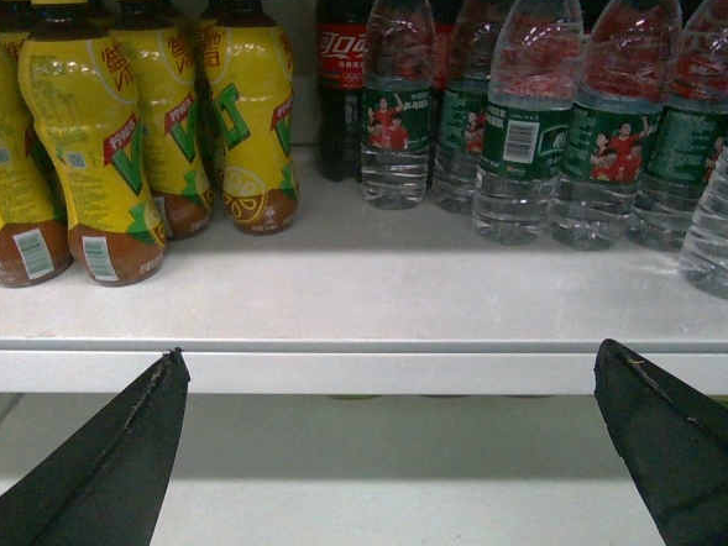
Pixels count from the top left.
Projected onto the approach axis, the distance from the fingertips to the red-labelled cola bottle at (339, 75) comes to 42 cm.
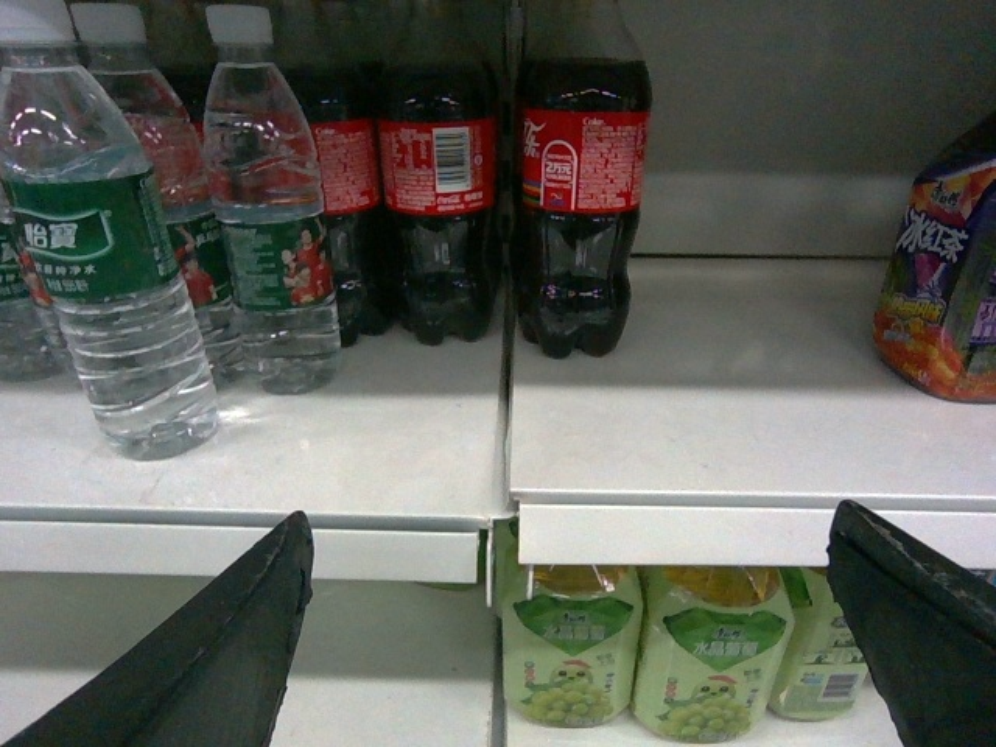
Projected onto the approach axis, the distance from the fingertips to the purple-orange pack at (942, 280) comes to 28 cm.
